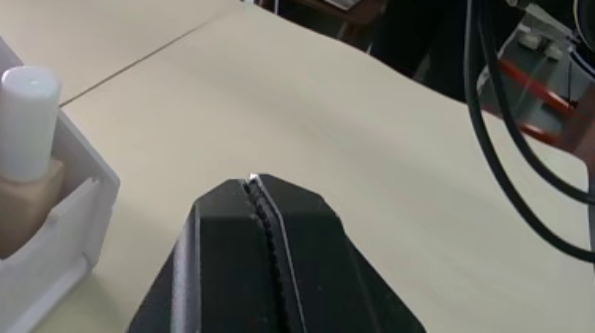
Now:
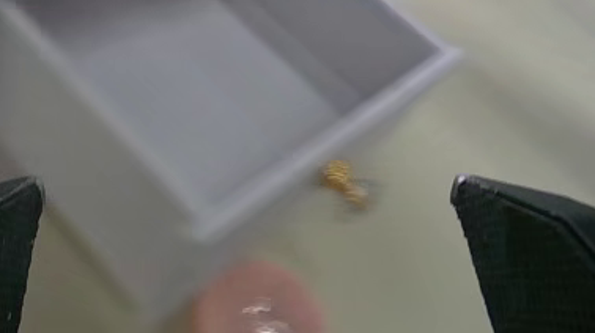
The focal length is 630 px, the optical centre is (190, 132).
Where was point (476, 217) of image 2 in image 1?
on the gripper
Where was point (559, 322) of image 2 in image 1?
on the gripper
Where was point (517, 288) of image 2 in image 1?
on the gripper
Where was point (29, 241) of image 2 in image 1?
on the gripper
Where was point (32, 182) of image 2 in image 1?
on the gripper
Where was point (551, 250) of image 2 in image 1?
on the gripper
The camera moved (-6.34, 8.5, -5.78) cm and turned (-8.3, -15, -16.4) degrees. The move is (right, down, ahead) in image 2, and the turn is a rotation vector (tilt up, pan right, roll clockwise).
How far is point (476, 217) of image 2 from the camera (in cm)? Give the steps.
Match in image 1: it moves with the camera, so can't triangulate
Estimated depth ≈ 9.7 cm
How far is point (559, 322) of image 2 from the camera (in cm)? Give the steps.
Match in image 1: it moves with the camera, so can't triangulate
Estimated depth ≈ 7.3 cm
